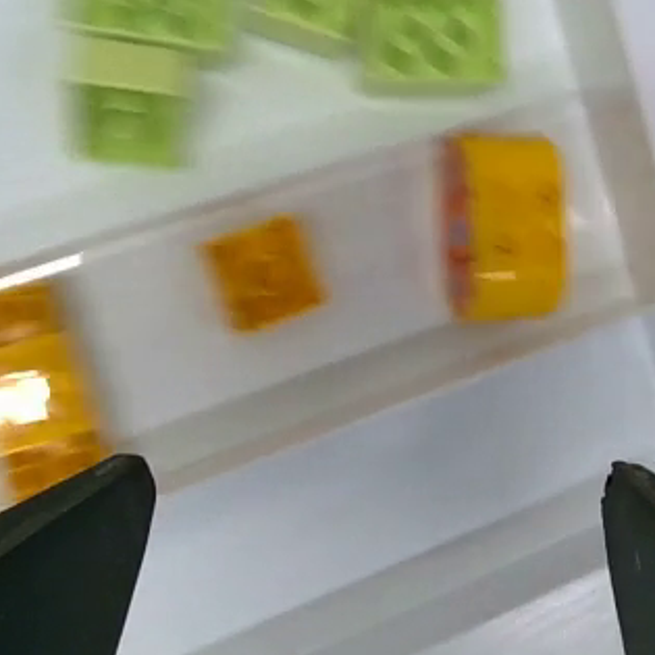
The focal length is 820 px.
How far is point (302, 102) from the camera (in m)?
0.274
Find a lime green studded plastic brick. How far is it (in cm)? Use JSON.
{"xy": [429, 36], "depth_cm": 26.5}
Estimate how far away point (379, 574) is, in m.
0.296
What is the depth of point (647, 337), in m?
0.318
